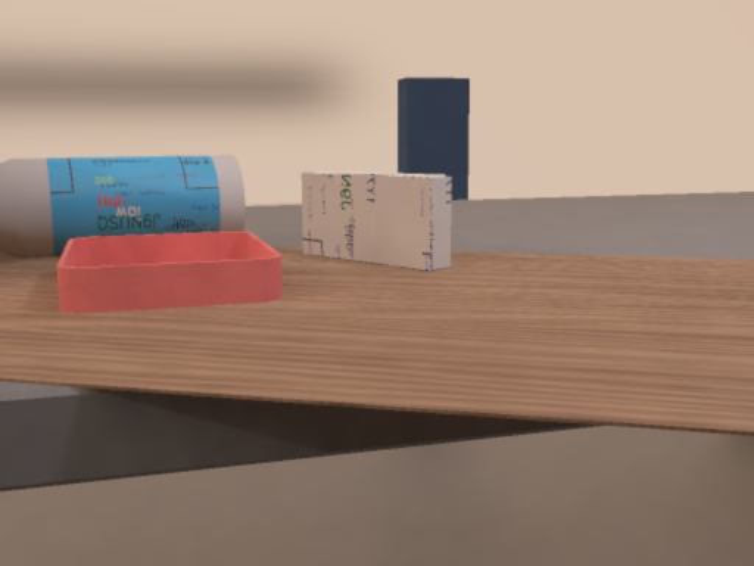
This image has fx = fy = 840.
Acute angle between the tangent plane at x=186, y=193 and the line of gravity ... 14 degrees
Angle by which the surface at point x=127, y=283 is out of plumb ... 0 degrees
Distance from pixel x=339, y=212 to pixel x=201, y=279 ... 0.14 metres
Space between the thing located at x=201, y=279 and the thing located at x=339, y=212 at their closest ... 0.05 metres
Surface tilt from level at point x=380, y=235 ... 90 degrees
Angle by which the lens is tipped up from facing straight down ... 80 degrees
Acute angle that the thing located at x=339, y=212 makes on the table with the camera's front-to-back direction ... 46 degrees
